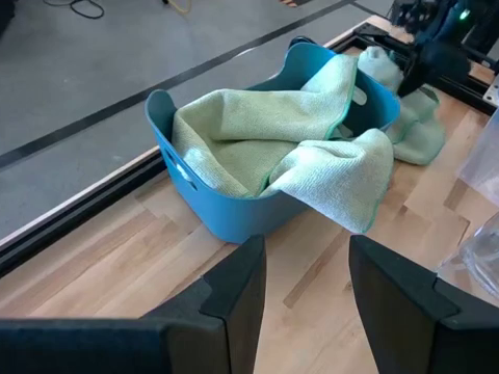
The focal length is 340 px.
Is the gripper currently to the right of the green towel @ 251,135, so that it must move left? Yes.
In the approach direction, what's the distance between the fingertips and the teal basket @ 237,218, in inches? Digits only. 8.0
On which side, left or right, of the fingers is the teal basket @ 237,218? left
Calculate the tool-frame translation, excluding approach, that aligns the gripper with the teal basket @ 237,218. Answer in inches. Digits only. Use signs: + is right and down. (-2.0, 3.3)
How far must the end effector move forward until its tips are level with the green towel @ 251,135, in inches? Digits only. 13.4
